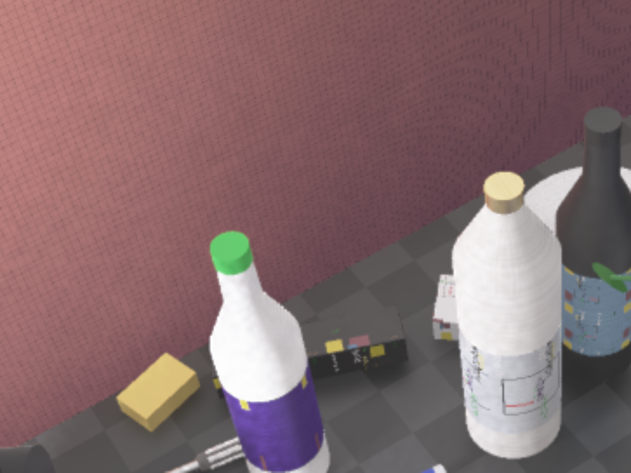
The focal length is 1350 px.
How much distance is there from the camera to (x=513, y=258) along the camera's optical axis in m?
1.040

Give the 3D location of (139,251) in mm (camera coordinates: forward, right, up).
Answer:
(1750, -225, -19)

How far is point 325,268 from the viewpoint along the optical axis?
6.449 ft

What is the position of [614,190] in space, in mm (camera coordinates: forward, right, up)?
(1109, 248, 38)

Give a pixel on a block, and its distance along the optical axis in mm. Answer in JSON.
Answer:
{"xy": [159, 392], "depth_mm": 1301}

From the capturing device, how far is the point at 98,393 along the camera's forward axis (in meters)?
1.873

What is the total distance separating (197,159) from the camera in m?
1.705

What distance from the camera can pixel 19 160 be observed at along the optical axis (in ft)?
5.136

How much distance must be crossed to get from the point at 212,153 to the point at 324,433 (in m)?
0.586

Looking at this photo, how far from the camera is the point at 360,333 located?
1.297m

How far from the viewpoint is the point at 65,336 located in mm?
1773

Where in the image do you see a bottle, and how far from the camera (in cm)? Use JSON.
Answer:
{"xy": [265, 378], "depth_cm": 109.5}

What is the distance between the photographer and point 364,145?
6.065 feet
